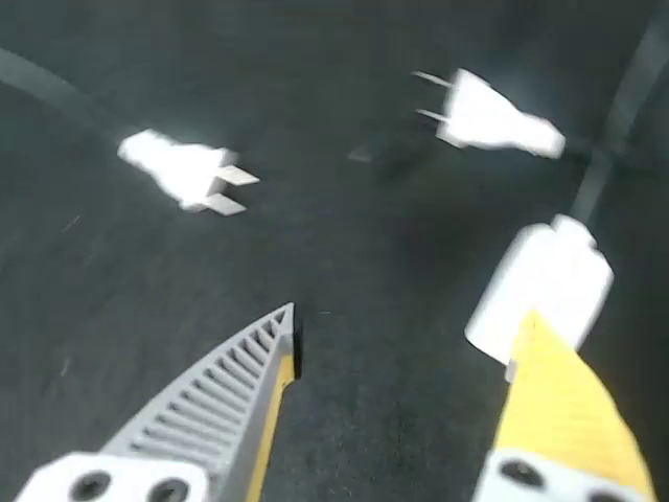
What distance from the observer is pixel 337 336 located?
0.191 meters

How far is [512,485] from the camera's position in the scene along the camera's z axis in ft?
0.219

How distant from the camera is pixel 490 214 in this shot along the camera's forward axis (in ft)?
0.607

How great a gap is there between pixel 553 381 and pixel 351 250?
109mm

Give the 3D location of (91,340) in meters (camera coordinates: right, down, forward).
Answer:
(-0.098, 0.040, 0.201)

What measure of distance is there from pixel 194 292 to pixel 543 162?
147mm

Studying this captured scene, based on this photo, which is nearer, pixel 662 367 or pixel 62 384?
pixel 662 367

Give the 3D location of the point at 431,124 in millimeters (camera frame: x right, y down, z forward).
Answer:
(42, -47, 186)

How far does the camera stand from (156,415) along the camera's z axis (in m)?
0.085

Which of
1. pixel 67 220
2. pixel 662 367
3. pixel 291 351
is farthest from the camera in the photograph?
pixel 67 220

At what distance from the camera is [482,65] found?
184 millimetres

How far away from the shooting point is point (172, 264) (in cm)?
19.7

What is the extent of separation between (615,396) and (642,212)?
0.232 feet

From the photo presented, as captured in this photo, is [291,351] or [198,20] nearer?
[291,351]

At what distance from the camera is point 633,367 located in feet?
0.596

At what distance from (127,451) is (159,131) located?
0.487ft

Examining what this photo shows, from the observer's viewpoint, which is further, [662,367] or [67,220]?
[67,220]

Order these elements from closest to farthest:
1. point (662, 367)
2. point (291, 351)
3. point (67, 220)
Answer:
point (291, 351) → point (662, 367) → point (67, 220)

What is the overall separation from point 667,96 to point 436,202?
3.70 inches

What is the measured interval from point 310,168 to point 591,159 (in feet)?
0.351

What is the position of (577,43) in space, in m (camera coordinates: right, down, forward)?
(0.096, -0.076, 0.181)

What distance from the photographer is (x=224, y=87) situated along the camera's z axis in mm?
194

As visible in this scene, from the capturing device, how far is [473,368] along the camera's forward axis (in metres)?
0.187
